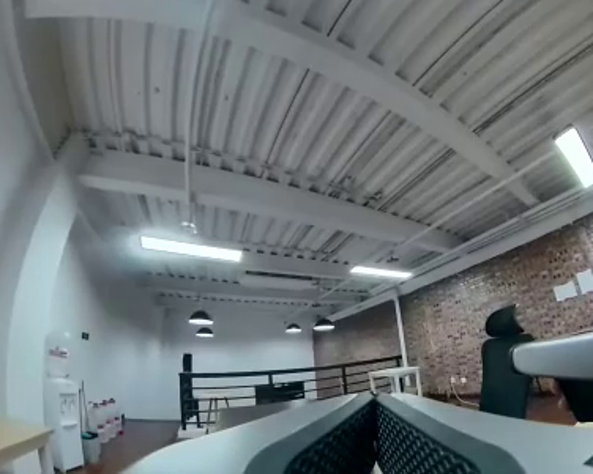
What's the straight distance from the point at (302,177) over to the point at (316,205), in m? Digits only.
0.374
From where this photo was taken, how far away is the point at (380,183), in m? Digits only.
2.758
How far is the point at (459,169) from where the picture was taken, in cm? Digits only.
234.3
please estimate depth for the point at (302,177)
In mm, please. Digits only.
2729
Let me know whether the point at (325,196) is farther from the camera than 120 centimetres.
Yes.
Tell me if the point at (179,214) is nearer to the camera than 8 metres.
Yes.
